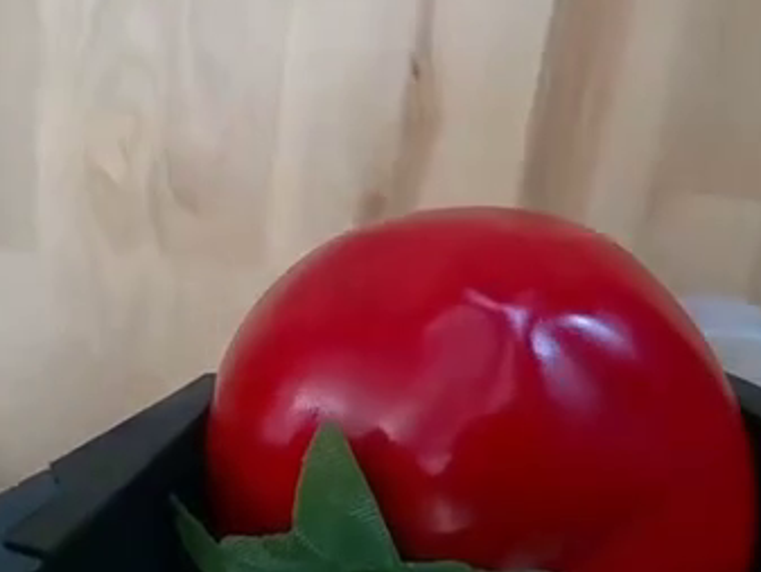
<question>Robot, how far are your fingertips from the red tomato at column 482, row 435?</question>
<answer>0.039 metres</answer>
